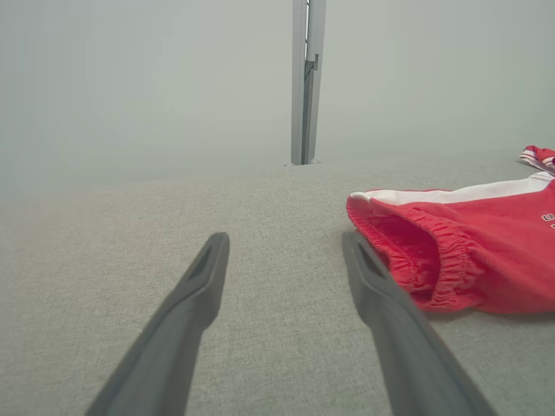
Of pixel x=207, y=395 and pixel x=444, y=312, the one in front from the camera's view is pixel x=207, y=395.
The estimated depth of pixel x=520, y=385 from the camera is 155 mm.
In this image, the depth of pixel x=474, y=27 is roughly 685 mm.
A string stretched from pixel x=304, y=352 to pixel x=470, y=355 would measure 107 mm.
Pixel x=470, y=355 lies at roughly 170 mm from the camera.
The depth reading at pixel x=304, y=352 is 173 mm.
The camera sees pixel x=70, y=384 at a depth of 161 mm.
